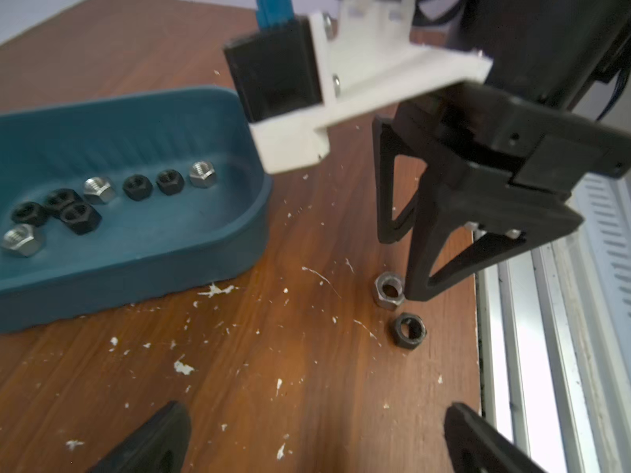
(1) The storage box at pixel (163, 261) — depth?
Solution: 160 millimetres
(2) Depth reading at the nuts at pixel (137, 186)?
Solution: 256 millimetres
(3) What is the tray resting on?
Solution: The tray is resting on a brown wooden surface.
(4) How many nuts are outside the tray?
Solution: There are two nuts outside the tray.
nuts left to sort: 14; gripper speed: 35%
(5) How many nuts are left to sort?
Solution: There are 14 nuts left to sort.
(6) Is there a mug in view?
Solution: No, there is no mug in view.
